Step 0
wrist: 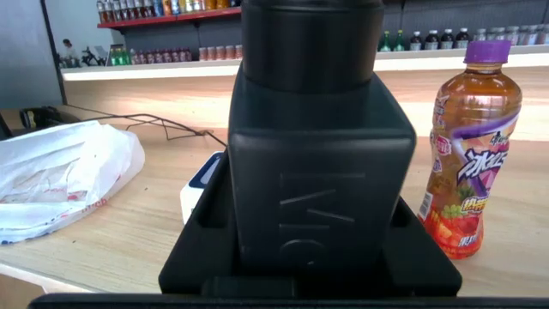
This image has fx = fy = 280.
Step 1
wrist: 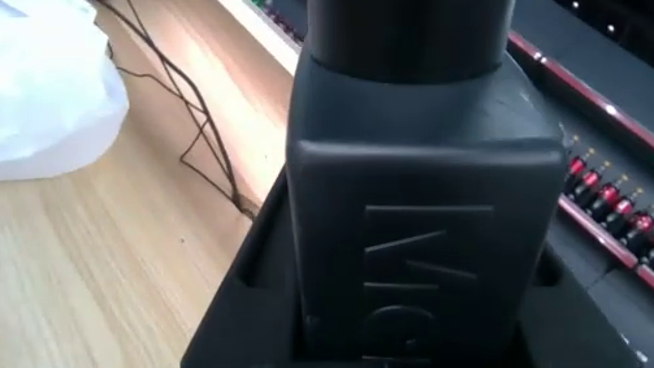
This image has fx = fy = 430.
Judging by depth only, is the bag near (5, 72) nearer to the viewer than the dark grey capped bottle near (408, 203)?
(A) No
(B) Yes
A
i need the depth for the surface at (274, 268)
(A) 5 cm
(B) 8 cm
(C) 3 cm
B
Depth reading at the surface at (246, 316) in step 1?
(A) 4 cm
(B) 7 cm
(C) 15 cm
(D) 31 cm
B
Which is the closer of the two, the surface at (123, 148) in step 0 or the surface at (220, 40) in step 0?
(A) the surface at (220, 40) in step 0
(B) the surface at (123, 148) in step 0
B
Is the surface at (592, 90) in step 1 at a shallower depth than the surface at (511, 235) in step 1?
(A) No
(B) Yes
A
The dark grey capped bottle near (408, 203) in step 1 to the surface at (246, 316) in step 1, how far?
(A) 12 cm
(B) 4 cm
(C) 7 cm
B
